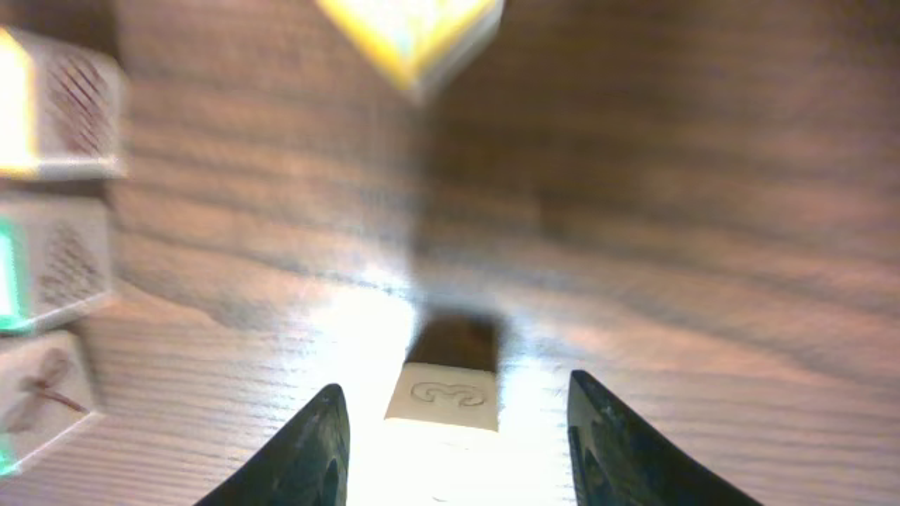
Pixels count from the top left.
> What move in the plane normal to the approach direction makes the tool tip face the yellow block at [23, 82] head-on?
Left 3.8 inches, up 2.5 inches
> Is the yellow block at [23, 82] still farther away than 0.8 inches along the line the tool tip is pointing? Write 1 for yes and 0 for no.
1
